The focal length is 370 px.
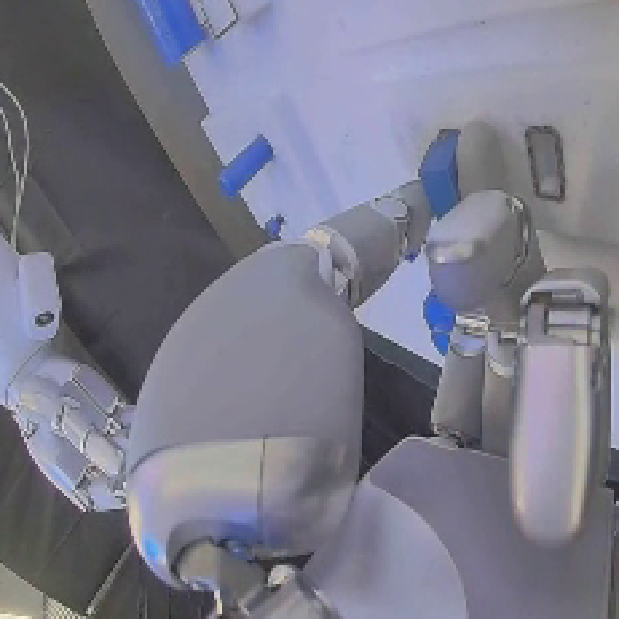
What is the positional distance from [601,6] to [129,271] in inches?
50.46

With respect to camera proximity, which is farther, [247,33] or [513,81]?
[247,33]

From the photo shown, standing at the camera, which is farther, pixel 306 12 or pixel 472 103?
pixel 306 12

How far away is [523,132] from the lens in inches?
3.64

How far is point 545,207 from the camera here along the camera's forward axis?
0.340 feet

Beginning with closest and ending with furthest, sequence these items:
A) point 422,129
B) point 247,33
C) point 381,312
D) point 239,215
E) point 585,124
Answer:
point 585,124
point 422,129
point 247,33
point 381,312
point 239,215

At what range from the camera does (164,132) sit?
561 mm

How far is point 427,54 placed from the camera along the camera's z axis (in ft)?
0.356

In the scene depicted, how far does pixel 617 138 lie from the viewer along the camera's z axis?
67mm

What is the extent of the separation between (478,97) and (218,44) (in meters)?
0.202

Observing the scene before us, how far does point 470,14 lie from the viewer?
8.1 cm

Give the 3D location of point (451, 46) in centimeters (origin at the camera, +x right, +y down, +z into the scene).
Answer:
(4.4, -7.0, 9.9)

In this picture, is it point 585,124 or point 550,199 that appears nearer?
point 585,124

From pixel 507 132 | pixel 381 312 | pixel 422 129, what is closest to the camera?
pixel 507 132

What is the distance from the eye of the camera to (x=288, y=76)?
0.614ft

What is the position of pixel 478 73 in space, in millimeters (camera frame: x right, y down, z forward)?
(52, -60, 95)

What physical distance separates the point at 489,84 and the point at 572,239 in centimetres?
6.1

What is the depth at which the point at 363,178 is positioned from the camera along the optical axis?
0.630ft

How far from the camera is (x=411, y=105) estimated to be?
0.419ft

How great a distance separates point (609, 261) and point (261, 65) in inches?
8.08

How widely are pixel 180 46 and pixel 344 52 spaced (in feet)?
0.468

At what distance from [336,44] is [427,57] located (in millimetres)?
42

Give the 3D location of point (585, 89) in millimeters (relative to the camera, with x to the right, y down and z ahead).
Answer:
(71, -46, 68)
